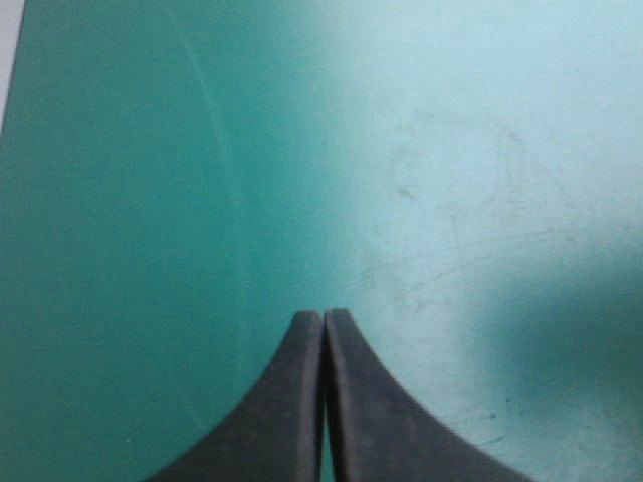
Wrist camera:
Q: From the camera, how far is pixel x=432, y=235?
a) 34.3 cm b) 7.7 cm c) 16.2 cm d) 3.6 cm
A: a
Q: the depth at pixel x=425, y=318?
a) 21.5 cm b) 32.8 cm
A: b
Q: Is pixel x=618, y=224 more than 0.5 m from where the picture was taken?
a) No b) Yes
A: a
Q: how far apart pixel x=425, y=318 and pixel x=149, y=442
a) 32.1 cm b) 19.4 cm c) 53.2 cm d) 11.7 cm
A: b
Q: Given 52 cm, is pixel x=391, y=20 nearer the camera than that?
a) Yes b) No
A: a
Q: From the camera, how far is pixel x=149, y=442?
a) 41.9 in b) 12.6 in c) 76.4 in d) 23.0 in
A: b
